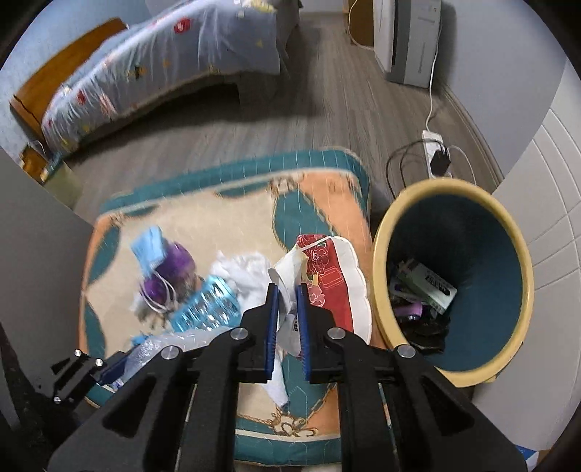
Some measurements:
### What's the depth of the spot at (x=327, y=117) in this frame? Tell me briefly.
About 71.0 cm from the camera.

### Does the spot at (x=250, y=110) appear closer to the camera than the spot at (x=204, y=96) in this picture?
yes

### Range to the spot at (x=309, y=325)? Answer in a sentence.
The camera is 8.7 cm from the spot at (x=309, y=325).

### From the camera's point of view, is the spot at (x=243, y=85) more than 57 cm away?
yes

